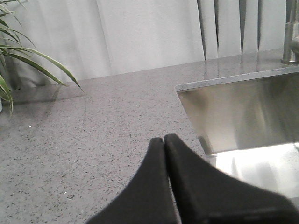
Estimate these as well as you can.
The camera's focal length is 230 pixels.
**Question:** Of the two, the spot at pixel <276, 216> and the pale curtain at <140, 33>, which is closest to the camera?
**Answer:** The spot at pixel <276, 216>.

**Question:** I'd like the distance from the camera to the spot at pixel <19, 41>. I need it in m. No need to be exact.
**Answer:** Roughly 0.62 m.

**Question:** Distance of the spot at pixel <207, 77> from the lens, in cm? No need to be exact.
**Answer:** Roughly 60 cm.

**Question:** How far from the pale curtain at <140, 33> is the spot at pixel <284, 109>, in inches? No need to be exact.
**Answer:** Roughly 16 in.

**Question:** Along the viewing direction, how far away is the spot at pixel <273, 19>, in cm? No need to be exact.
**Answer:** Roughly 66 cm.

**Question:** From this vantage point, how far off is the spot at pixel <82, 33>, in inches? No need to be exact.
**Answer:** Roughly 25 in.

